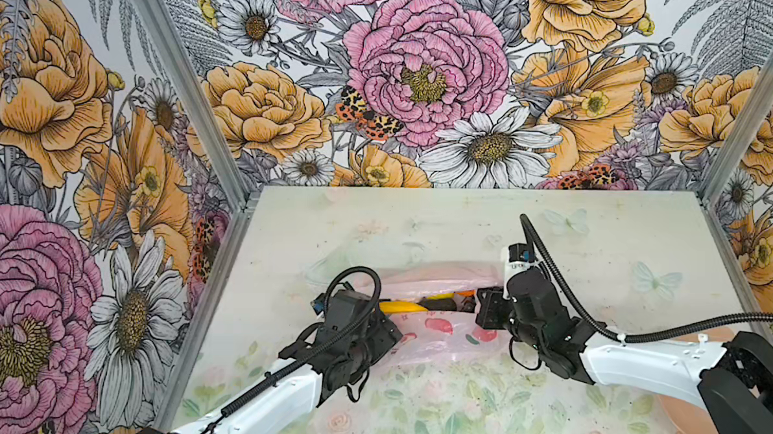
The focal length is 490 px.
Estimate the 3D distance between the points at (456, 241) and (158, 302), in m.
0.616
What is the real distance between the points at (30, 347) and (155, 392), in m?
0.311
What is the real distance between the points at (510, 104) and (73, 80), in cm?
77.3
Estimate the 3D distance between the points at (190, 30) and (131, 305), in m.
0.530
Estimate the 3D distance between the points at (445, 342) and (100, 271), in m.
0.568
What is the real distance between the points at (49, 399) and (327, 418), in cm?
40.0
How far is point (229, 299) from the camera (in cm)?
105.0
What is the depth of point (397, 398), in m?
0.905
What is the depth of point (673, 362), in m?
0.538
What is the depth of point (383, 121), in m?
1.114
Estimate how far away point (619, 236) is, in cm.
116.5
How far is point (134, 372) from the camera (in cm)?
86.7
